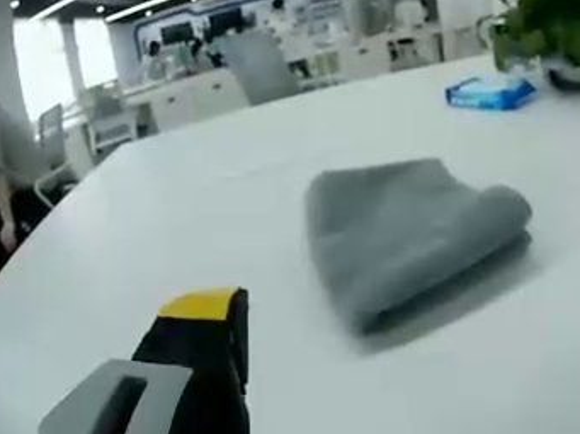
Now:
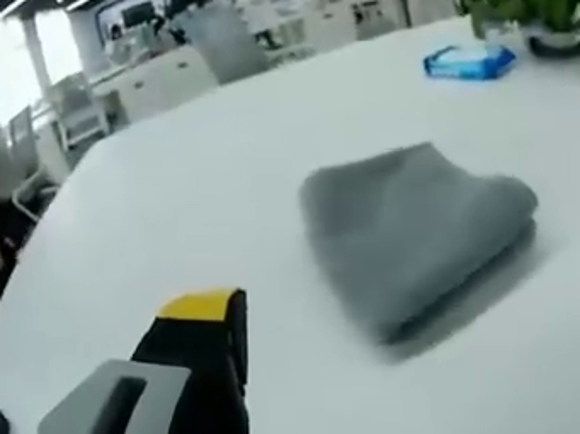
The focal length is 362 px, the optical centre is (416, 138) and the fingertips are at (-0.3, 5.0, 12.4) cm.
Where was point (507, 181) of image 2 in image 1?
[503, 190]
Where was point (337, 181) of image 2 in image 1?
[339, 185]
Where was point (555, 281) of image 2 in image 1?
[549, 290]
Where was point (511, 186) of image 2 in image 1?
[506, 195]
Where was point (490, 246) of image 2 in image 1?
[480, 248]
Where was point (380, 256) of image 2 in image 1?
[370, 253]
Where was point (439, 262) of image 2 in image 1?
[426, 258]
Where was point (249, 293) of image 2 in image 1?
[249, 292]
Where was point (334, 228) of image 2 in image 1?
[330, 227]
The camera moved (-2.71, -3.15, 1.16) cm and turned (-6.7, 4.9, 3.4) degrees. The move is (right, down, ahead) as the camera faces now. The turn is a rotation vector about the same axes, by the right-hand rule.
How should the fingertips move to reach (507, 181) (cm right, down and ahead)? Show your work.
Same point in image 1: (503, 190)
Lens distortion: small
Corrected for the turn = (503, 190) rotated by (6.7, -4.9, -3.4) degrees = (472, 143)
Shift in y = 143 - 181 = -38 px
Pixels from centre = 143 - 138 = 5 px
Depth = (focal length · move down - pixels from centre · move ahead) / shift = (362 · (-3.15) - 5 · 1.16) / (-38) = (-1140.3 - 5.8) / (-38) = -1146.1 / (-38) = 30.2 cm
Right of the camera ≈ 7.9 cm
Down from the camera ≈ 3.7 cm
Offset = (right, down, depth) - fingertips = (7.9, 3.7, 30.2) - (-0.3, 5.0, 12.4) = (8.2, -1.3, 17.8) cm
Is that point where the fingertips would close? no
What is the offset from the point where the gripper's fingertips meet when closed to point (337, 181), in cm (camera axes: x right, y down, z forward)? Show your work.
Same point in image 1: (339, 185)
Lens distortion: small
Corrected for the turn = (339, 185) rotated by (6.7, -4.9, -3.4) degrees = (309, 148)
Shift in y = 148 - 181 = -33 px
Pixels from centre = 148 - 138 = 10 px
Depth = (focal length · move down - pixels from centre · move ahead) / shift = (362 · (-3.15) - 10 · 1.16) / (-33) = (-1140.3 - 11.6) / (-33) = -1151.9 / (-33) = 34.9 cm
Right of the camera = (x - centre x) · depth / focal length = (337 - 416) · 34.9 / 362 = -7.6 cm
Down from the camera = (y - centre y) · depth / focal length = (181 - 138) · 34.9 / 362 = 4.1 cm
Offset = (right, down, depth) - fingertips = (-7.6, 4.1, 34.9) - (-0.3, 5.0, 12.4) = (-7.3, -0.9, 22.5) cm
Is that point where the fingertips would close? no
